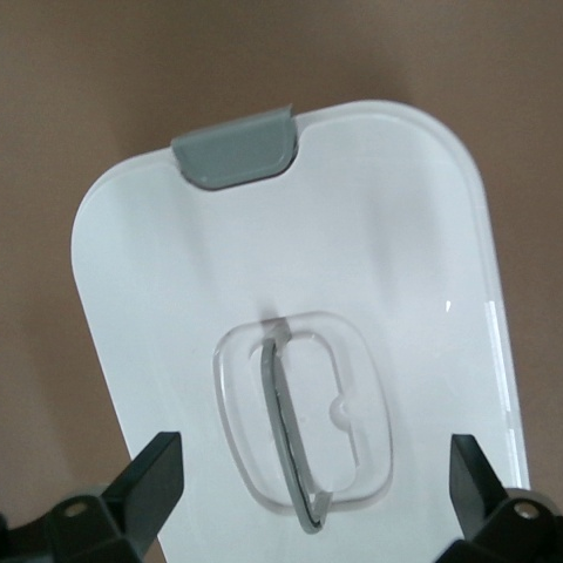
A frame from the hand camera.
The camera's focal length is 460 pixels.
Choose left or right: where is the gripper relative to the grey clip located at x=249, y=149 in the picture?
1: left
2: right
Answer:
2
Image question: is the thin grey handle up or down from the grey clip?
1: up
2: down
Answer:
2
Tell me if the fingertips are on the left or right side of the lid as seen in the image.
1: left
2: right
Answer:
2
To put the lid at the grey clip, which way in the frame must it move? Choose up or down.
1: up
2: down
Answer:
1
